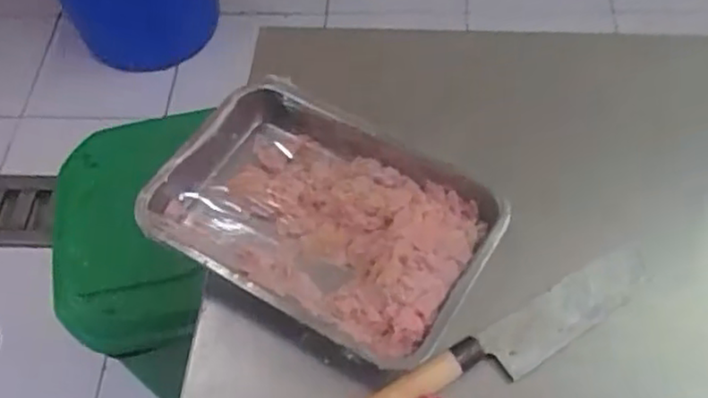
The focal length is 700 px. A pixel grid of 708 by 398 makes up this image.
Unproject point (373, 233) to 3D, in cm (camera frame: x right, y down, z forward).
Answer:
(1.8, 3.4, 66.8)

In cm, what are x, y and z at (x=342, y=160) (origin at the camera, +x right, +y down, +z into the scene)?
(-1.2, -3.9, 72.0)

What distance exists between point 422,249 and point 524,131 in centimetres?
40.0

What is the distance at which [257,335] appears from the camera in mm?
648

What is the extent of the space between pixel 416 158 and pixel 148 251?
0.45 m

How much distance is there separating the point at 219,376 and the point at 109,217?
1.442 ft

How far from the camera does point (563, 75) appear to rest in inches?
35.88

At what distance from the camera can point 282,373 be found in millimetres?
622

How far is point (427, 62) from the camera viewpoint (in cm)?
91.4

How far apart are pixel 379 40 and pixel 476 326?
0.42 meters

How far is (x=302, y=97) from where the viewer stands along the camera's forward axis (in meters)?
0.74

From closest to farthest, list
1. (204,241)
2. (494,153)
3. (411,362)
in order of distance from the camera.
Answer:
(411,362) → (204,241) → (494,153)

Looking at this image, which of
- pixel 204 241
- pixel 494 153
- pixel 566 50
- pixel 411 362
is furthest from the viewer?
pixel 494 153

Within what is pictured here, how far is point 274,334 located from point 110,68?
1.75 m

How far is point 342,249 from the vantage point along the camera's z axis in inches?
26.51

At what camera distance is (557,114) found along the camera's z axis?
0.94 metres

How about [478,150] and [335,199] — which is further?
[478,150]

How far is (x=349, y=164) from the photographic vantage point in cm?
71.7

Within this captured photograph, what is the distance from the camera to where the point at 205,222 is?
2.153 ft

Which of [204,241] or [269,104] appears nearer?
[204,241]

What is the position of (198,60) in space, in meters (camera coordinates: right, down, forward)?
(-0.458, -0.407, 2.048)

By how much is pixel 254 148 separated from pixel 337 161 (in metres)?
0.09

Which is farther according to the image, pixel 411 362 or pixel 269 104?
pixel 269 104
